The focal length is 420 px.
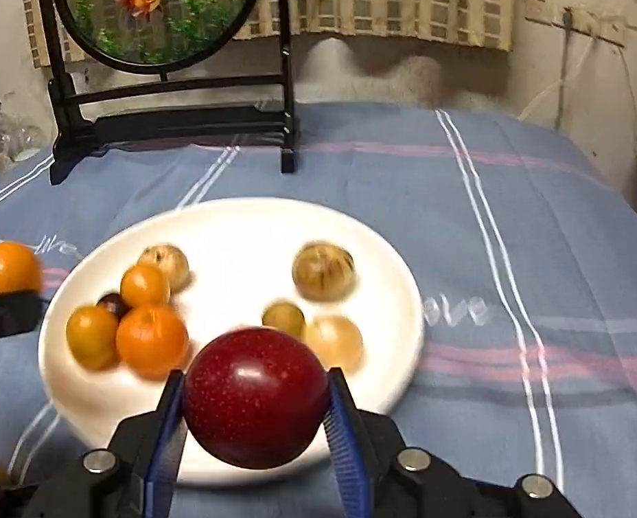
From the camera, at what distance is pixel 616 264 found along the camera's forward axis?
12.99 inches

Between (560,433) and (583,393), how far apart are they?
0.116 ft

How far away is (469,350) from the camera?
265 mm

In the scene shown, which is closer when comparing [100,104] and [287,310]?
[287,310]

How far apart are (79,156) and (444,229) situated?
524 millimetres

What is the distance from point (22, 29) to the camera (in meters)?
1.056

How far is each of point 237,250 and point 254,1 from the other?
329mm

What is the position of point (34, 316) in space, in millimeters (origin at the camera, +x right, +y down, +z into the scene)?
(-117, 23, 146)

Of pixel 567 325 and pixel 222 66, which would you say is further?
pixel 222 66

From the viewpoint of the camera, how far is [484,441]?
0.697 ft

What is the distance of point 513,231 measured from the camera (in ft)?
1.220

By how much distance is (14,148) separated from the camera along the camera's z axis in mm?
1211

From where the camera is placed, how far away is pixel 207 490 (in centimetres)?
18.9

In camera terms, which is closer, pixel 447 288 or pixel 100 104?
pixel 447 288

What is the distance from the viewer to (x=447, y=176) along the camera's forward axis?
1.508ft

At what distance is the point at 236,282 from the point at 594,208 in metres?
0.402

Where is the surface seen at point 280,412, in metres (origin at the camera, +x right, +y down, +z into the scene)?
(-0.008, 0.036, 0.095)
